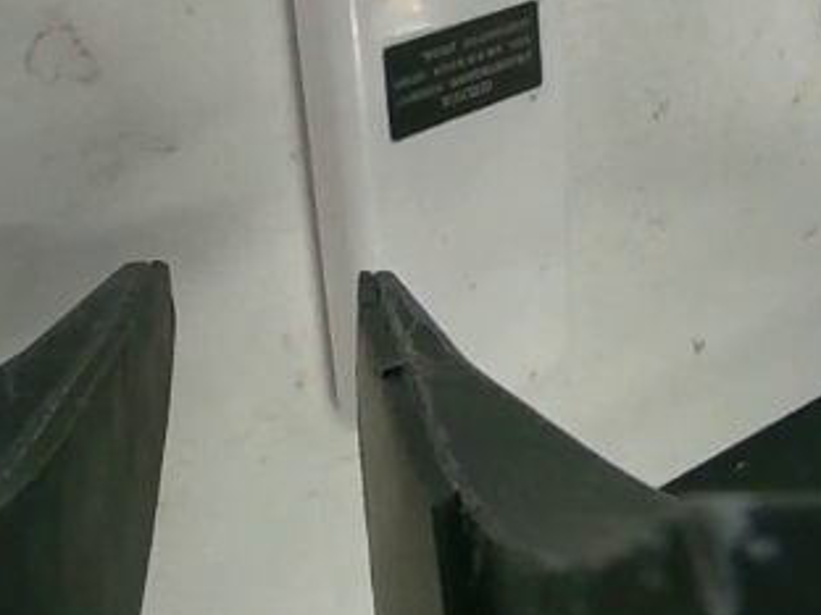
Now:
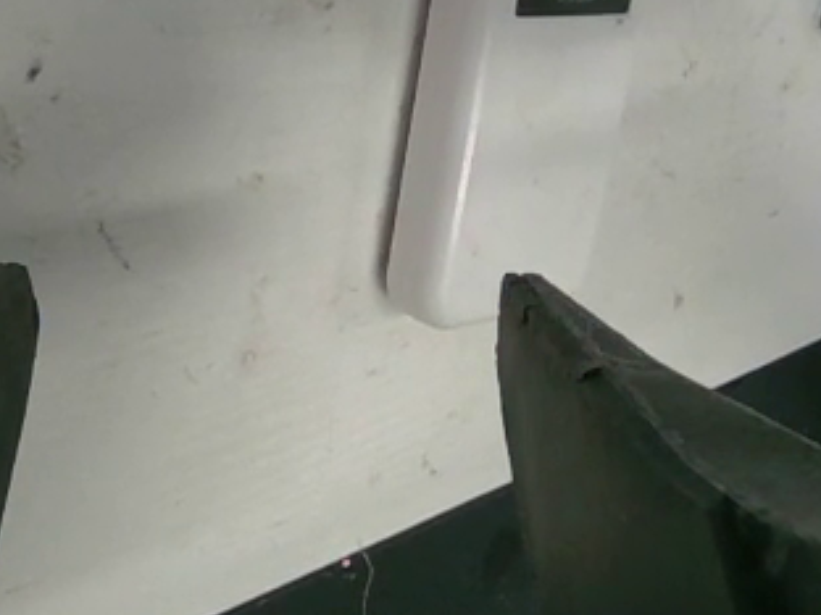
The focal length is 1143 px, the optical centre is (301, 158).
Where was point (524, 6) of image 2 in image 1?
[400, 128]
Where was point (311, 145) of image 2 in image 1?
[184, 289]
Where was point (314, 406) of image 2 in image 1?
[250, 539]
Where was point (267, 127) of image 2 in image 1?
hidden
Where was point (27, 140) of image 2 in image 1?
out of view
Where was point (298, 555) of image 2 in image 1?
out of view
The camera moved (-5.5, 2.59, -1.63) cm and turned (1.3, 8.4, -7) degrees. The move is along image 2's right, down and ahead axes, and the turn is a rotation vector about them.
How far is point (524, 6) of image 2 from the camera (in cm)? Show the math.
In image 1: (400, 128)
Lens distortion: small
Corrected for the turn = (400, 128) rotated by (-1.3, -8.4, 7) degrees = (234, 156)
Parallax in x = 234 − 524 = -290 px
Pixels from centre = 234 − 301 = -67 px
Depth = (focal length × move right − pixels from centre × move ahead) ÷ parallax = (1143 × (-5.5) − (-67) × (-1.63)) ÷ (-290) = (-6286.5 − 109.21) ÷ (-290) = -6395.71 ÷ (-290) = 22.1 cm
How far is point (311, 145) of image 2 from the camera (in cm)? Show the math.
In image 1: (184, 289)
Lens distortion: small
Corrected for the turn = (184, 289) rotated by (-1.3, -8.4, 7) degrees = (-7, 293)
Parallax in x = -7 − 311 = -318 px
Pixels from centre = -7 − 301 = -308 px
Depth = (focal length × move right − pixels from centre × move ahead) ÷ parallax = (1143 × (-5.5) − (-308) × (-1.63)) ÷ (-318) = (-6286.5 − 502.04) ÷ (-318) = -6788.54 ÷ (-318) = 21.3 cm
